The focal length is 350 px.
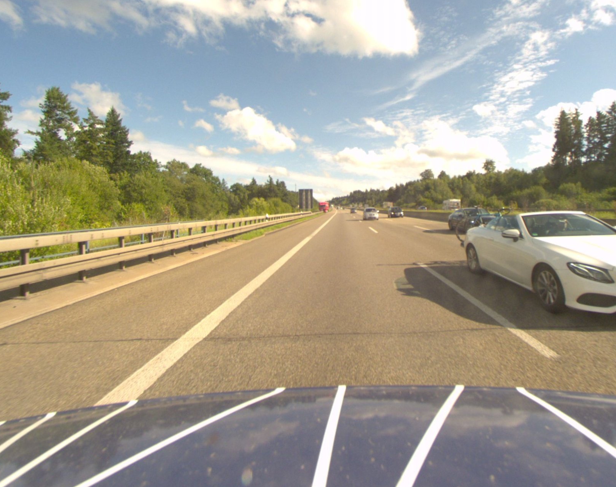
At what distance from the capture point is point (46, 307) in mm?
6776

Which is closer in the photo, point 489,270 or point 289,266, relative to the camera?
point 489,270

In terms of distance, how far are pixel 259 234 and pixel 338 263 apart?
1141 centimetres

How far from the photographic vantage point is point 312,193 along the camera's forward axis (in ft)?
241

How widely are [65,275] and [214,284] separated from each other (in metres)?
2.73

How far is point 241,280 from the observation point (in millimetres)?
8781

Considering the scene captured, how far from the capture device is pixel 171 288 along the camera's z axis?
27.0 feet

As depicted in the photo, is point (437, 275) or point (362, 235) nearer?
point (437, 275)

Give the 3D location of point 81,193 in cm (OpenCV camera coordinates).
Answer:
(-1717, -399, 2862)

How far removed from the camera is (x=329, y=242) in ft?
55.7

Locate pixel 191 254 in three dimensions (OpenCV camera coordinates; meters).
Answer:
(-4.08, 0.37, 13.14)

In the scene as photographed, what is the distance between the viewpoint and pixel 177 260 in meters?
12.0

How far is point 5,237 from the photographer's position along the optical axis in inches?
528

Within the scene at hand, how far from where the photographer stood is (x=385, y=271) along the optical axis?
915 cm

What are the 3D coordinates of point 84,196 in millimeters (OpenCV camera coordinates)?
(-16701, -3730, 28216)

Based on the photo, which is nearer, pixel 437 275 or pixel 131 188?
pixel 437 275

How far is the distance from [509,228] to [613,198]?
79668 millimetres

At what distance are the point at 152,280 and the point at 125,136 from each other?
79211 mm

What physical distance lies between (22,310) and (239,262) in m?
5.78

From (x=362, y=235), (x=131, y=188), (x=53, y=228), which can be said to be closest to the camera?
(x=53, y=228)

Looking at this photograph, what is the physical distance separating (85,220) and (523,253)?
96.7 feet

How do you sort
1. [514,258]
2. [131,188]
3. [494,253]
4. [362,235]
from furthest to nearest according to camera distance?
[131,188]
[362,235]
[494,253]
[514,258]

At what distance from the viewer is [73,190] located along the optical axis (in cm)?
2689
